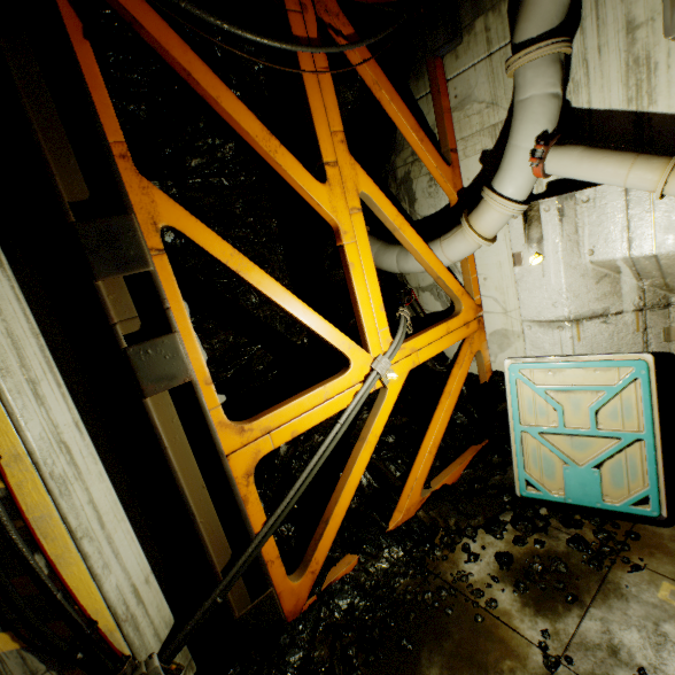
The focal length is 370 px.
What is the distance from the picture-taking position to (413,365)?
524cm

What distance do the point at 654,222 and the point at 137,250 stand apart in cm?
513

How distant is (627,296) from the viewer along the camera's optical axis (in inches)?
178

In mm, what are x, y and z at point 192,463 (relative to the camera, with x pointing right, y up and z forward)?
(-1424, -1236, 3620)

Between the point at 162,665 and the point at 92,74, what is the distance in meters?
5.05

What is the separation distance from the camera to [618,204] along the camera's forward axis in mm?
4064

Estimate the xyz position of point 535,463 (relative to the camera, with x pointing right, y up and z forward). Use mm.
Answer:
(2731, -1729, 5043)

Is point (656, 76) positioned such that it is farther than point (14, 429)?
Yes

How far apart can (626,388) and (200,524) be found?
5011 millimetres

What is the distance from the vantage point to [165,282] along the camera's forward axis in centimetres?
329

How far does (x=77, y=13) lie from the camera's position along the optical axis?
2.83m

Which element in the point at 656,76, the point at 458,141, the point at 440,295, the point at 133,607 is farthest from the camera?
the point at 440,295

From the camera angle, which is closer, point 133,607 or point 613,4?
point 133,607

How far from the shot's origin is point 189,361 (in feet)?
11.2

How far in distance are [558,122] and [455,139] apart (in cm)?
145

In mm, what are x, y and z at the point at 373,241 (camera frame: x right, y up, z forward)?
(628, 1646, 6302)

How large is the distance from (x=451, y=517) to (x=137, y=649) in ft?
12.9

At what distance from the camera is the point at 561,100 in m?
4.07

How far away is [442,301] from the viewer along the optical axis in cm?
679

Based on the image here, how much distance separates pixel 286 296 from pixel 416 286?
3836 mm

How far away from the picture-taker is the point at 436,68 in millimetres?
5231

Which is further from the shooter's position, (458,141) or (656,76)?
(458,141)

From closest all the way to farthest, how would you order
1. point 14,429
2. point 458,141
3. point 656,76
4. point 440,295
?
1. point 14,429
2. point 656,76
3. point 458,141
4. point 440,295
